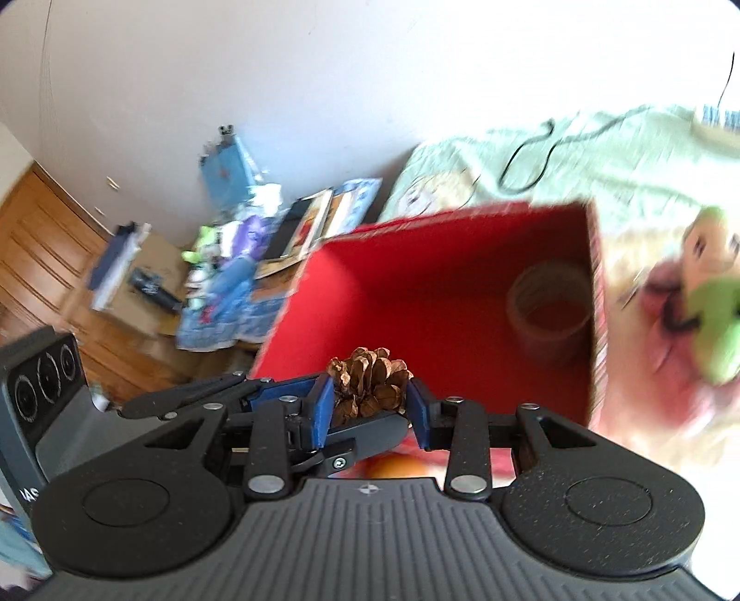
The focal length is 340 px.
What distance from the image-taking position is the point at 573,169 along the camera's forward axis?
1.216 ft

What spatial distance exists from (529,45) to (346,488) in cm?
55.5

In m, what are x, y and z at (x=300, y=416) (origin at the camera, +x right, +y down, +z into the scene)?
(-0.019, 0.032, 0.090)

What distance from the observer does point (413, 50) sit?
431mm

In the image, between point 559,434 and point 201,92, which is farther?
point 201,92

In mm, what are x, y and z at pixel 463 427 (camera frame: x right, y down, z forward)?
(23, 31, 77)

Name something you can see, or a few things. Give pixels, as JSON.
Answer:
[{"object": "red box", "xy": [416, 278]}, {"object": "pine cone", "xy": [370, 377]}]

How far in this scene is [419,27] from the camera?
391 millimetres

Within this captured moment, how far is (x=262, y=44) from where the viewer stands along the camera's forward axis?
471 mm

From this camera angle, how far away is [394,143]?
59.9 cm

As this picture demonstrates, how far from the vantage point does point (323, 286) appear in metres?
0.363

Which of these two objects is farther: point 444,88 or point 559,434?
point 444,88

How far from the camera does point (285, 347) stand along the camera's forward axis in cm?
32.1

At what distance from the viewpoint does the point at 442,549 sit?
4.1cm

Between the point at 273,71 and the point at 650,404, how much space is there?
73.2 centimetres

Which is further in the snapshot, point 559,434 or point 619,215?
point 619,215

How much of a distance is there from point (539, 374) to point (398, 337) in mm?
168

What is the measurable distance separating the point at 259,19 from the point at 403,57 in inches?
10.75
